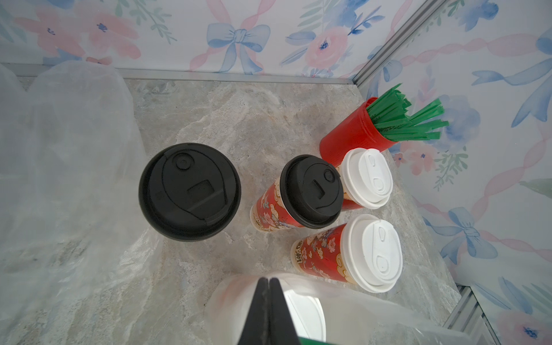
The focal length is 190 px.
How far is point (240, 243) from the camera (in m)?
0.346
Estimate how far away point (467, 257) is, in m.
0.573
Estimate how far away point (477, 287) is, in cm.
56.7
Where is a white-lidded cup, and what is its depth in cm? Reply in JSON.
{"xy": [366, 178], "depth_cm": 27.0}
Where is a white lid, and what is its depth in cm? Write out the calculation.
Location: (371, 246)
Edges: (343, 258), (400, 248)
Size in the image = sqrt((400 - 343)^2 + (258 - 248)^2) = 58 px
True size ≈ 7.4 cm
Distance = focal length * true size / size in the image = 190 * 7.4 / 58 = 24.2 cm
